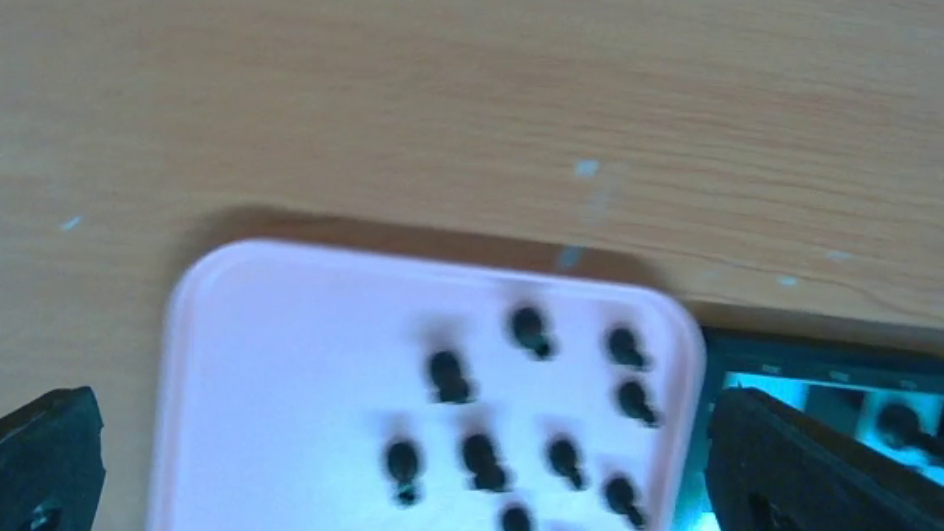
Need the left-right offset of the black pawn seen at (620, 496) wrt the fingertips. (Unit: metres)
right by 0.096
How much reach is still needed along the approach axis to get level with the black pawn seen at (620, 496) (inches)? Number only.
5.3
